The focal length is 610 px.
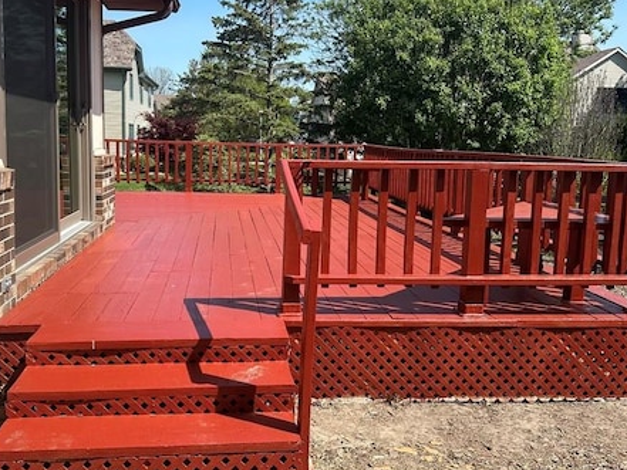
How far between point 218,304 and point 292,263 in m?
0.53

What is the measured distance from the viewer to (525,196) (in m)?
5.96

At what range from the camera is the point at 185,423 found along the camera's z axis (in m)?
2.70

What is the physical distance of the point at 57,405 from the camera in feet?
8.88

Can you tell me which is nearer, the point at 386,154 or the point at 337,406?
the point at 337,406

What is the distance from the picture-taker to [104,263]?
4.60m

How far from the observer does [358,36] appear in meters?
15.8

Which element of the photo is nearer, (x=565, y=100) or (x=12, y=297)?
(x=12, y=297)

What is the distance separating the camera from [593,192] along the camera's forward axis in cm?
377

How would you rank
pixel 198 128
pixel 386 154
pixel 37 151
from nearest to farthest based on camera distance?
pixel 37 151, pixel 386 154, pixel 198 128

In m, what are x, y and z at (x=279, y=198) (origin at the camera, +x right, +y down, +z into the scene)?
(-0.56, -0.60, 9.91)

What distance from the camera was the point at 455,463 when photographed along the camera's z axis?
297 cm

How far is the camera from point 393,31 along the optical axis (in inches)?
593

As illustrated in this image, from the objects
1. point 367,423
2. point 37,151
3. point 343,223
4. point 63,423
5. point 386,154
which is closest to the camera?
point 63,423

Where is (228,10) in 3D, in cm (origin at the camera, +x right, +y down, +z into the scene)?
(-324, -852, 2284)

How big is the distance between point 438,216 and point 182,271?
190 cm

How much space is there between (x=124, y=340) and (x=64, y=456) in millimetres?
631

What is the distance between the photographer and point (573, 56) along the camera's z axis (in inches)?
988

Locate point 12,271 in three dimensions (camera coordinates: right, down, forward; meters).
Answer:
(-1.73, 0.21, 3.43)

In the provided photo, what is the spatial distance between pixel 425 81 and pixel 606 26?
747 inches

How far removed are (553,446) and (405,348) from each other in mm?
892

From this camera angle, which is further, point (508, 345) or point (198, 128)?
point (198, 128)

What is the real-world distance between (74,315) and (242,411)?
1125 millimetres
